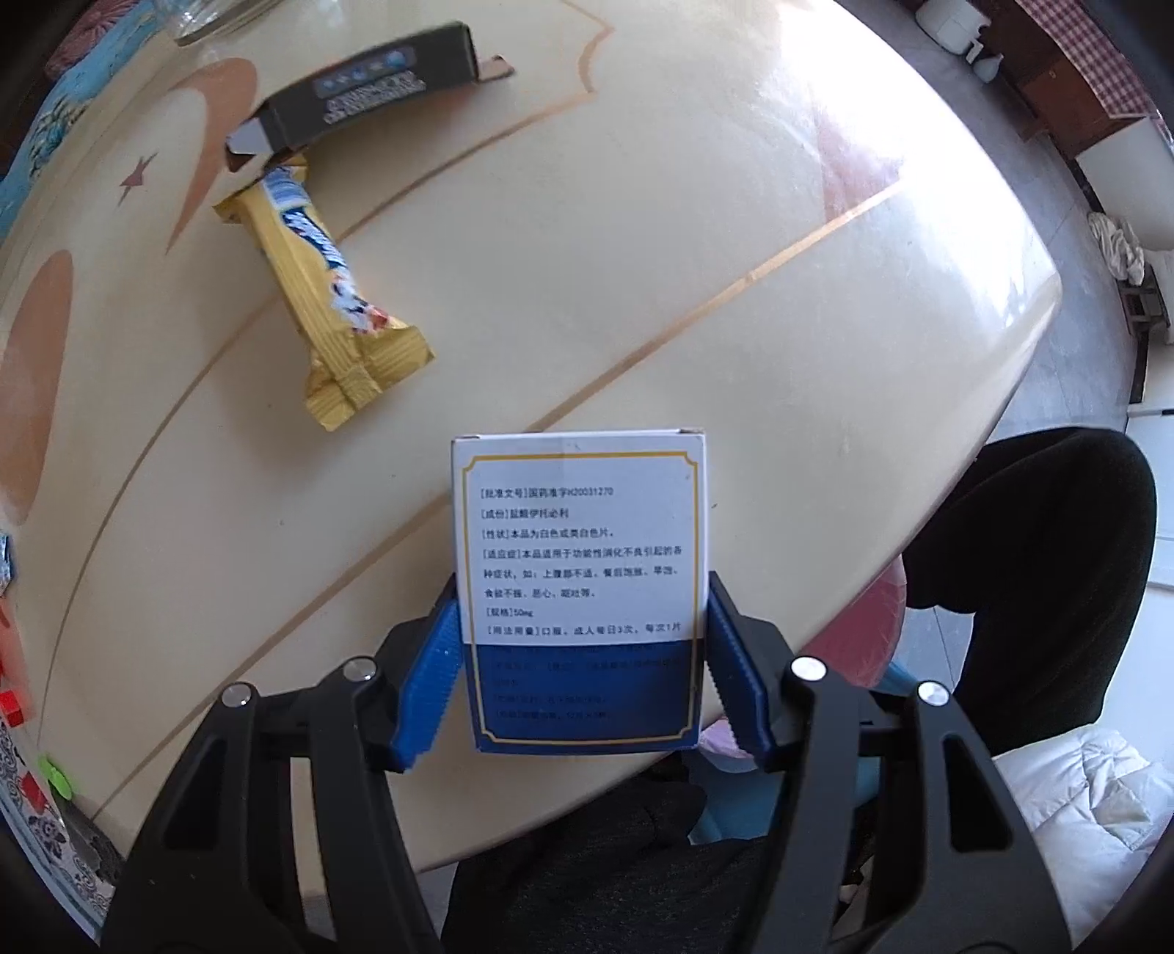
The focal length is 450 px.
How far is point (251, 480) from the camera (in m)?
0.126
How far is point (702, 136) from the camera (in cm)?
13.7
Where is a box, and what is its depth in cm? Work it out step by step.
Pixel: (580, 534)
Edges: (458, 596), (706, 589)
Size in the image = √((706 - 458)² + (596 - 589)²) = 248 px
Actual size ≈ 5.9 cm
Distance from the camera = focal length · actual size / size in the image = 450 · 5.9 / 248 = 10.7 cm
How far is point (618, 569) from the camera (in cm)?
10.2
